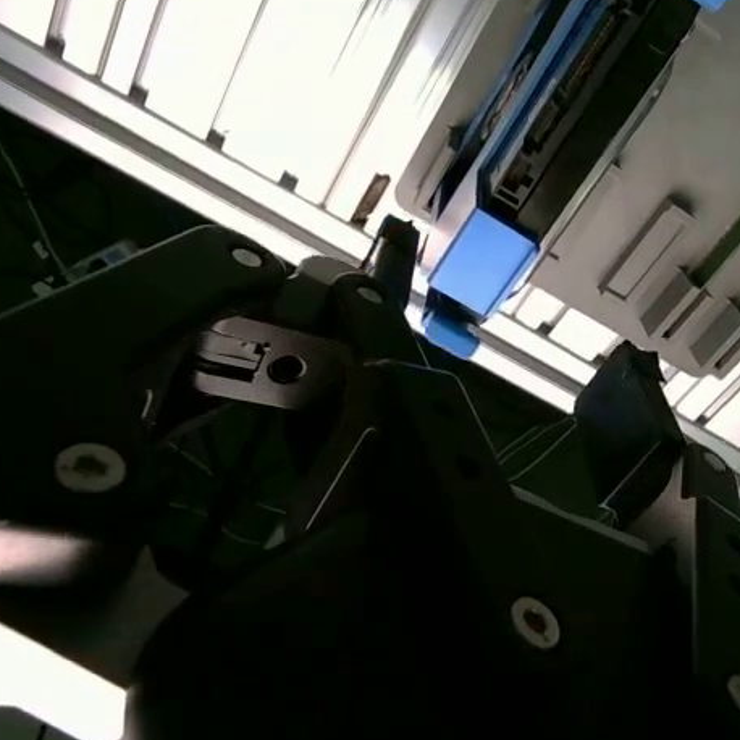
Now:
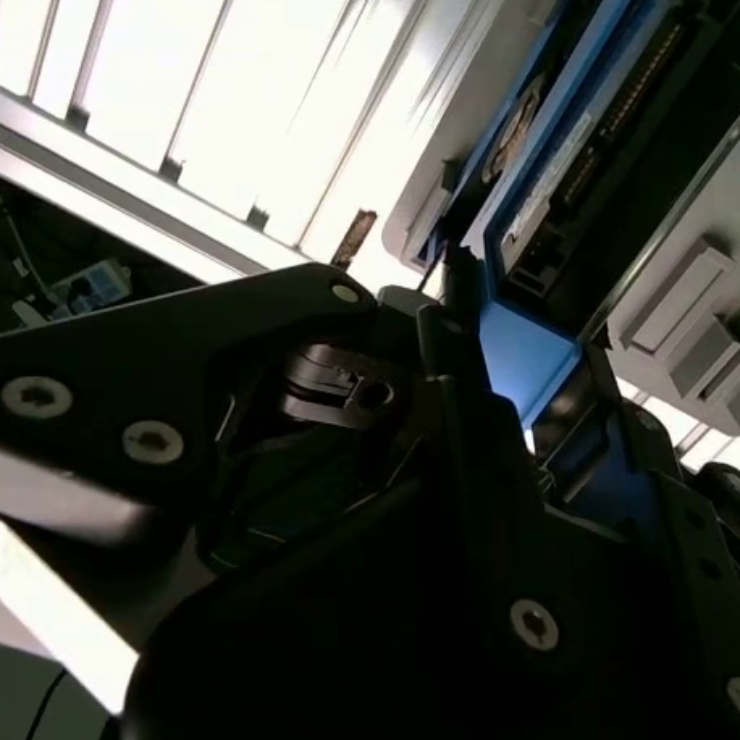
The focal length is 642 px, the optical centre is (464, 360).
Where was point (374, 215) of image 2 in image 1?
[387, 178]
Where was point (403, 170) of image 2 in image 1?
[412, 140]
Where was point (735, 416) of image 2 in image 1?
[696, 355]
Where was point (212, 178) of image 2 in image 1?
[253, 145]
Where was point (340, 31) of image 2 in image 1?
[358, 24]
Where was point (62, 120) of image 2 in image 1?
[125, 95]
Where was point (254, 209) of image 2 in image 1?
[285, 173]
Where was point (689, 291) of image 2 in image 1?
[655, 245]
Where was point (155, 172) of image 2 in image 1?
[203, 140]
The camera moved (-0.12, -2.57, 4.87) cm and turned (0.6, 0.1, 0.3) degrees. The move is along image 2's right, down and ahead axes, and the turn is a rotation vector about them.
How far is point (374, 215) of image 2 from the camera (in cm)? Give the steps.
Match in image 1: (387, 178)
Lens distortion: small
Corrected for the turn = (387, 178) rotated by (-0.6, -0.1, -0.3) degrees = (385, 186)
Parallax in y = 186 - 215 = -29 px
Pixels from centre = 186 - 360 = -174 px
Depth = (focal length · move down - pixels from centre · move ahead) / parallax = (642 · (-2.57) - (-174) · 4.87) / (-29) = (-1649.94 - (-847.38)) / (-29) = -802.56 / (-29) = 27.7 cm
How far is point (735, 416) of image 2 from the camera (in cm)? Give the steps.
Match in image 1: (696, 355)
Lens distortion: small
Corrected for the turn = (696, 355) rotated by (-0.6, -0.1, -0.3) degrees = (695, 361)
Parallax in y = 361 - 416 = -55 px
Pixels from centre = 361 - 360 = 1 px
Depth = (focal length · move down - pixels from centre · move ahead) / parallax = (642 · (-2.57) - 1 · 4.87) / (-55) = (-1649.94 - 4.87) / (-55) = -1654.81 / (-55) = 30.1 cm
